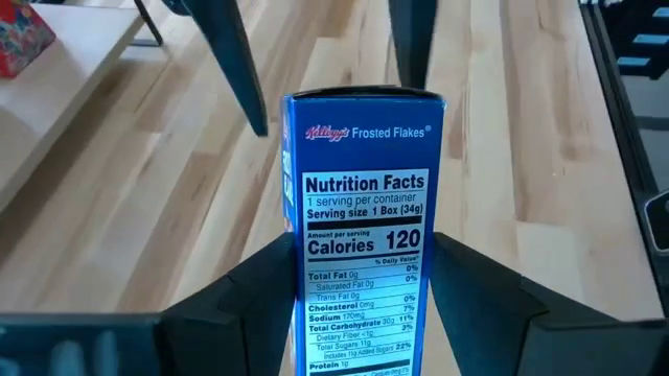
[request] What's the left-right and up-down distance between where the gripper is pointing and the box at <361, 225> in inches?
[reply] 0.1 inches to the left, then 0.5 inches up
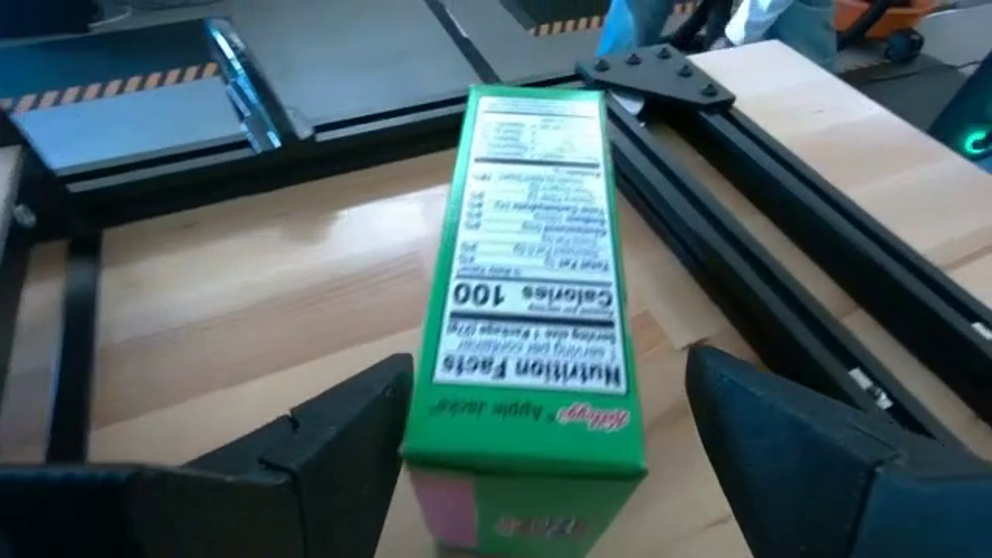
[request] What's the left-right and up-down distance between where the gripper is pointing and the green cereal box at <532, 334> in inches?
[reply] 0.2 inches to the left, then 0.5 inches up
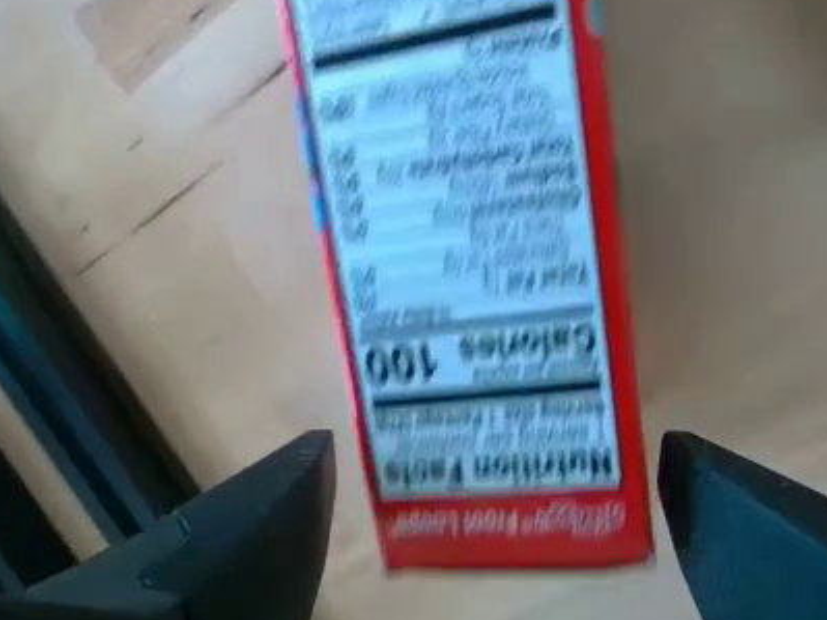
[request] What's the left-right and up-down distance between where the gripper is pointing and the red cereal box at <463, 260> in inches?
[reply] 0.3 inches to the left, then 1.3 inches up
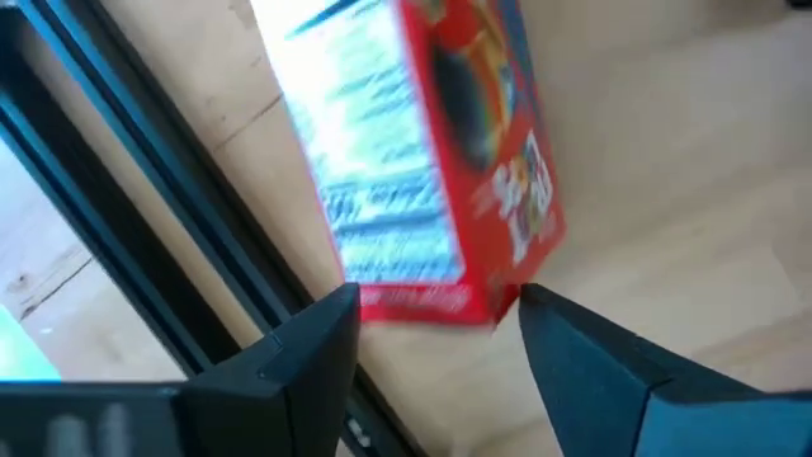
[request] What's the left-right and up-down distance between where the gripper is pointing and the glossy red cardboard cereal box at <432, 165> in inches?
[reply] 0.2 inches to the left, then 1.5 inches up
